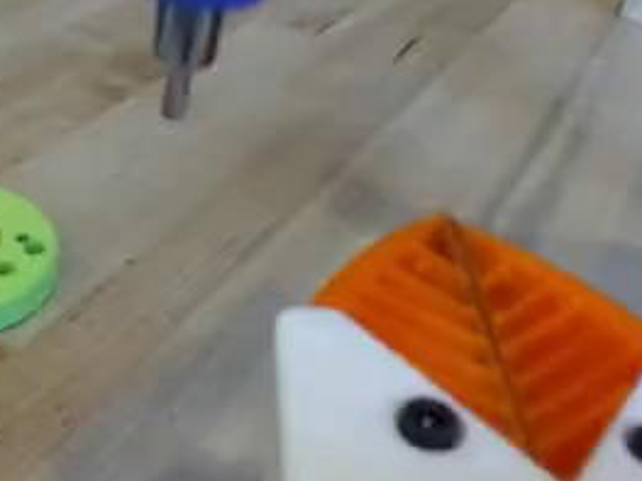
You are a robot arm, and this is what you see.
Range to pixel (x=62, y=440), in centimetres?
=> Depth: 32.9 centimetres.
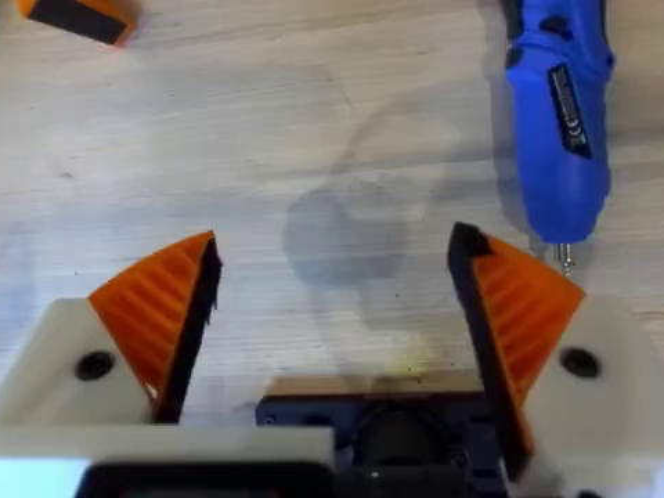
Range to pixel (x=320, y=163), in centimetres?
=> Depth: 33.0 centimetres.
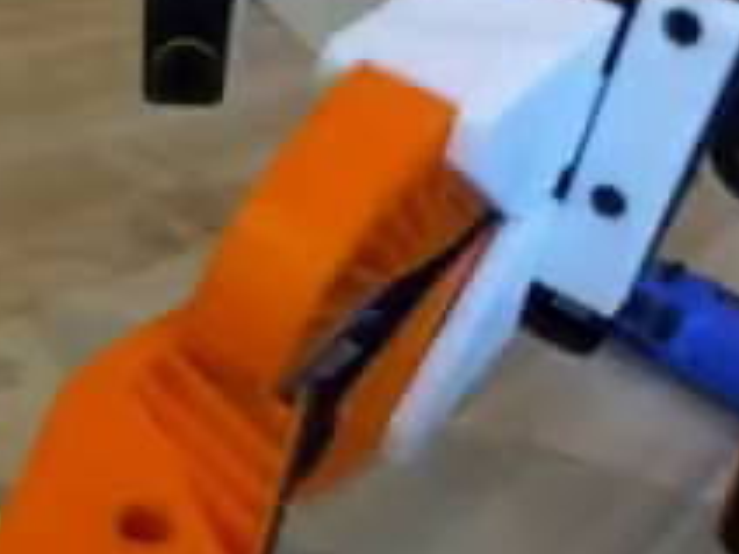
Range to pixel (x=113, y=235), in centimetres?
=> Depth: 54.5 centimetres.
